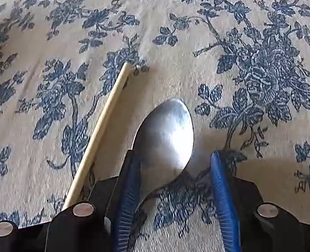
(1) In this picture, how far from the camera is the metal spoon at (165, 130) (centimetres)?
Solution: 13.0
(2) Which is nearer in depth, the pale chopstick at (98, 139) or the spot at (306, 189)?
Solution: spot at (306, 189)
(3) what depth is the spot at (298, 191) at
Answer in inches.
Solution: 4.7
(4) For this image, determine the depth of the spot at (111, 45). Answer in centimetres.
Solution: 17.9
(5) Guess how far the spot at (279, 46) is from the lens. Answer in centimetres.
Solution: 16.6
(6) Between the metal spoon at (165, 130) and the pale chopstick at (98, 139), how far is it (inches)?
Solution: 1.5
